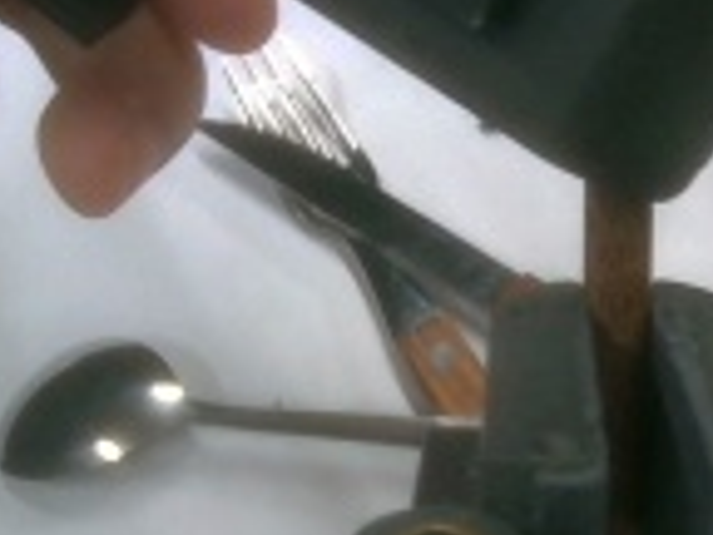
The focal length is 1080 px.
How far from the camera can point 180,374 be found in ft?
0.847

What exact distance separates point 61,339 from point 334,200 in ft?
0.245

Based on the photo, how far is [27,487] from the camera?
0.251 metres

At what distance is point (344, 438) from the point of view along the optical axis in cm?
22.6

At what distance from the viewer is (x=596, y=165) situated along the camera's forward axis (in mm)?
90

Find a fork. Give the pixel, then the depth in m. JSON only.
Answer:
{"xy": [324, 151], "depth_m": 0.287}

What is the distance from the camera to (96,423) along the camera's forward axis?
0.247 meters

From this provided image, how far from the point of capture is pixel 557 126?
8.8 centimetres

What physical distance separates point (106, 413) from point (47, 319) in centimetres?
4.4

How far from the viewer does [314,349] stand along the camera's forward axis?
0.251 m

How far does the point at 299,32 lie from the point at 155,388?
0.123m

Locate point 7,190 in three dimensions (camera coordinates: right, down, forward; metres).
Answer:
(-0.094, -0.021, 0.314)

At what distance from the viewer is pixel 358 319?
0.253 metres

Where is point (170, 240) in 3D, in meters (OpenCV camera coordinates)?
(-0.046, -0.007, 0.285)

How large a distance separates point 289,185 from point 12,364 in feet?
0.261

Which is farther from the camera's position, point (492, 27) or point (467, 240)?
point (467, 240)

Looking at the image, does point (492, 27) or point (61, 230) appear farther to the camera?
point (61, 230)
